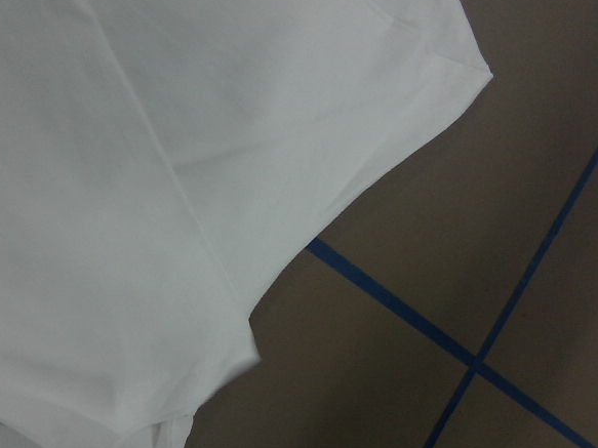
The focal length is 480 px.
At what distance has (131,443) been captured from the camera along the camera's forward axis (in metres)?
0.248

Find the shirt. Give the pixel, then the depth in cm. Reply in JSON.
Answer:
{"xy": [129, 190], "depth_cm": 23.0}

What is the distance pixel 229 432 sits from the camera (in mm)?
281

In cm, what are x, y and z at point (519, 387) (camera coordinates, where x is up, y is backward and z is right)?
(-14.0, -40.4, 18.9)

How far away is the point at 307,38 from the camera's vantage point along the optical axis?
0.861ft

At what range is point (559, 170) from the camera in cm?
38.3

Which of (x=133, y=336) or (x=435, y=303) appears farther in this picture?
(x=435, y=303)

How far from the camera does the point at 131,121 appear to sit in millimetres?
227

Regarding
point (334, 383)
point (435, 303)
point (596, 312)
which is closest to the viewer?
point (334, 383)

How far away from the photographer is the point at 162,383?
0.250 m

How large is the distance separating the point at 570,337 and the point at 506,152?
198mm

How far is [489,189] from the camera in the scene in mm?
350

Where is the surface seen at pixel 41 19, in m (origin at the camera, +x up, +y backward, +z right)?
(0.087, -0.205, -0.110)

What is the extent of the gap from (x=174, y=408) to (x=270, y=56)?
19.4 centimetres

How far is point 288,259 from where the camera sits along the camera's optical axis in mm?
272

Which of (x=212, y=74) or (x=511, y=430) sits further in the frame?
(x=511, y=430)

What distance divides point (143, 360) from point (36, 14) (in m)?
0.167

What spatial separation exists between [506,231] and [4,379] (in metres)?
0.335
